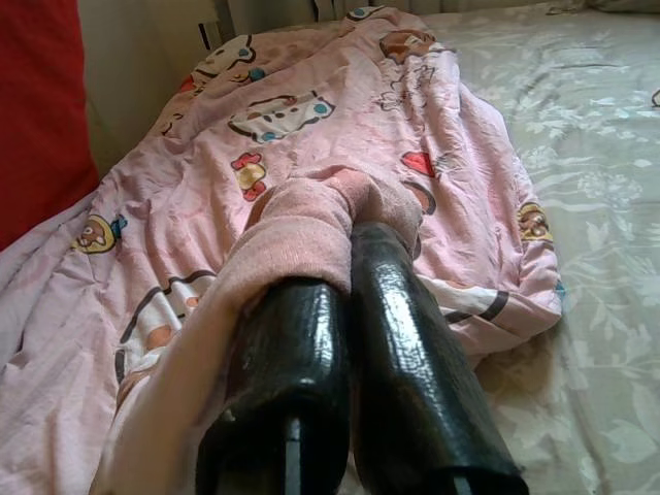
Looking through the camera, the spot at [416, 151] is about 68.2 cm away.
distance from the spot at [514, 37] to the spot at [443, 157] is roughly 60.2 cm
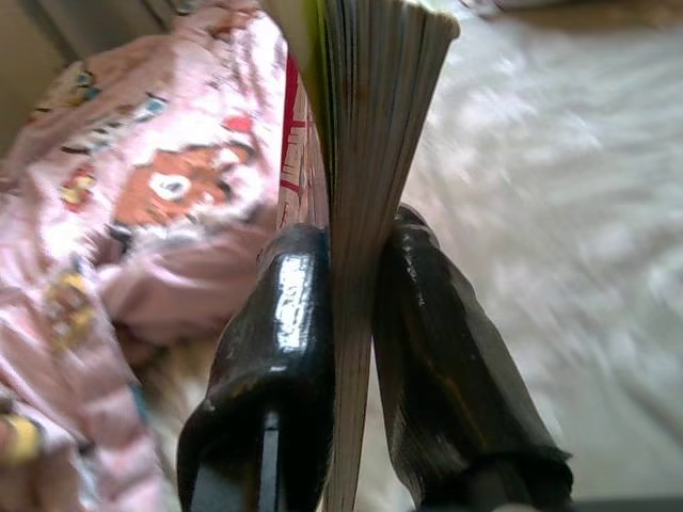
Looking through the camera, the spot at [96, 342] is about 35.5 cm away.
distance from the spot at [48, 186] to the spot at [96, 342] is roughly 48.7 cm
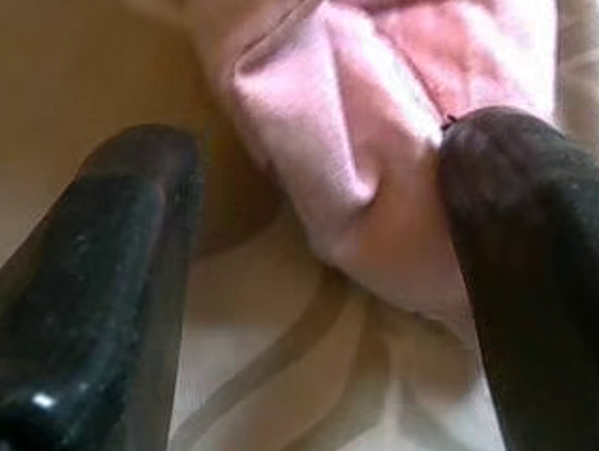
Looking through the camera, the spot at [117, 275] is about 6.3 cm away.
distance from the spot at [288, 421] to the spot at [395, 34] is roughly 5.7 cm
